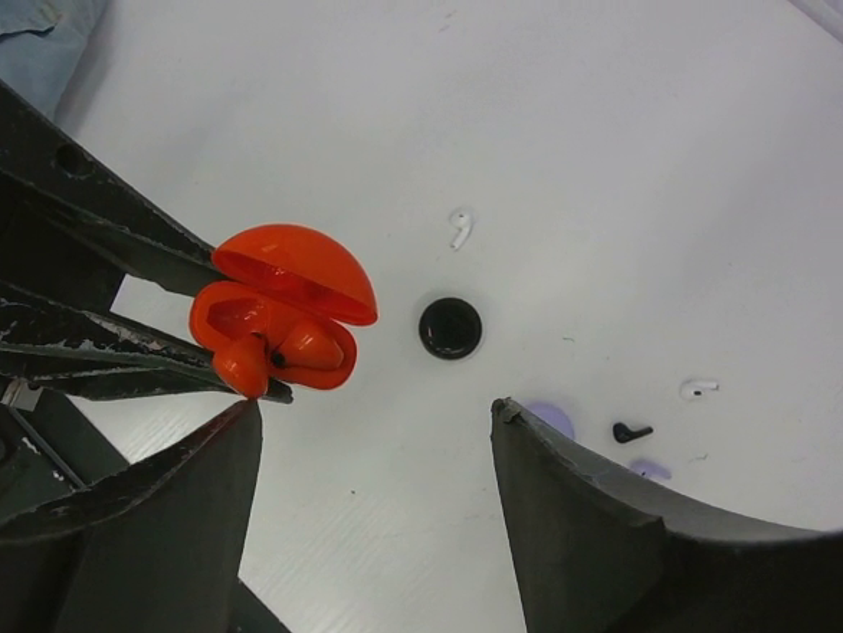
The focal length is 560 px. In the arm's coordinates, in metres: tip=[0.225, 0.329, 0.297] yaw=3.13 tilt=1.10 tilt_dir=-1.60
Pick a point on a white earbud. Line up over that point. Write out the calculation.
White earbud: at (694, 389)
Going straight down, the gripper lands at: (364, 448)
Error right in the picture ≈ 0.261 m
Error up in the picture ≈ 0.045 m
Picture right, in the arm's axes = (cos(yaw), sin(yaw)) = (cos(3.13), sin(3.13)) = (-1.000, 0.012)
Picture up, in the arm's axes = (-sin(yaw), cos(yaw)) = (-0.012, -1.000)
Move = error right * picture right + error up * picture up = 0.261 * (-1.000, 0.012) + 0.045 * (-0.012, -1.000) = (-0.262, -0.042) m
New position = tip + move = (0.225, 0.329) + (-0.262, -0.042) = (-0.037, 0.287) m
Length of the move = sqrt((-0.262)^2 + (-0.042)^2) = 0.265 m
Already lined up (within 0.02 m)? 0.265 >= 0.02, so no
